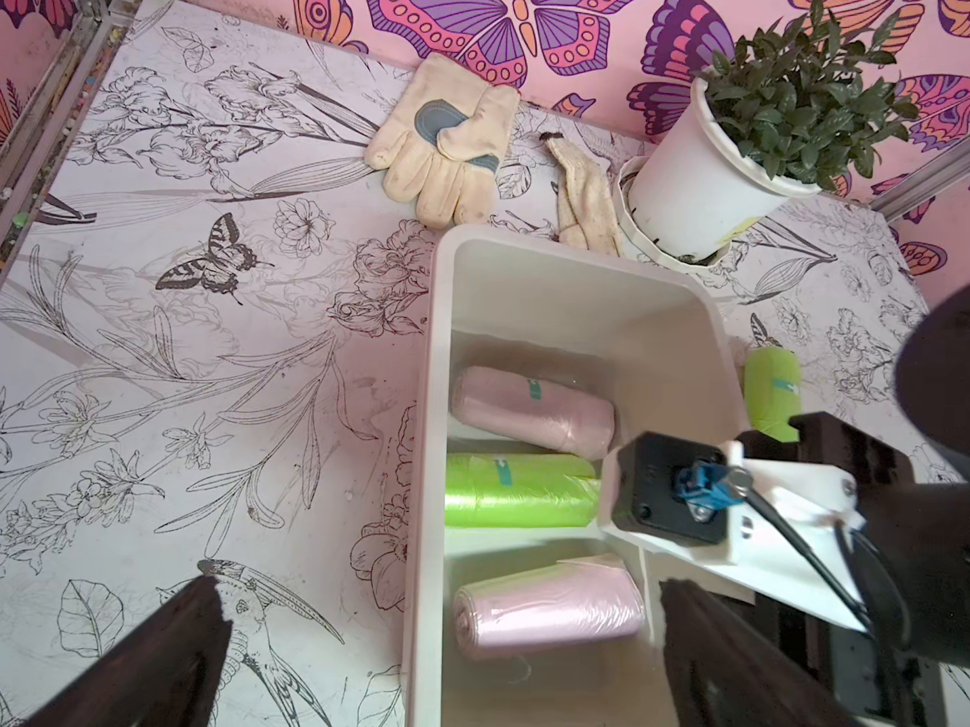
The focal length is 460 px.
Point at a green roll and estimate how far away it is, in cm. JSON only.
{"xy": [501, 490], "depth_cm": 33.2}
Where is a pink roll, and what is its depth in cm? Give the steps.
Location: (546, 414)
Endpoints: (525, 441), (543, 380)
Span in pixels = sqrt((543 - 525)**2 + (441 - 380)**2) = 64 px
True span ~ 4.9 cm
Distance = focal length * true span / span in pixels = 460 * 4.9 / 64 = 35.2 cm
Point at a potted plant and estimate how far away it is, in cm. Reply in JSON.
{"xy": [786, 114], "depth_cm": 39.5}
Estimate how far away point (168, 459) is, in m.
0.32
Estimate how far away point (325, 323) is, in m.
0.39
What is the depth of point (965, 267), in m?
0.68
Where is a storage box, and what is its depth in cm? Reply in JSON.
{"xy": [542, 309], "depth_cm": 35.7}
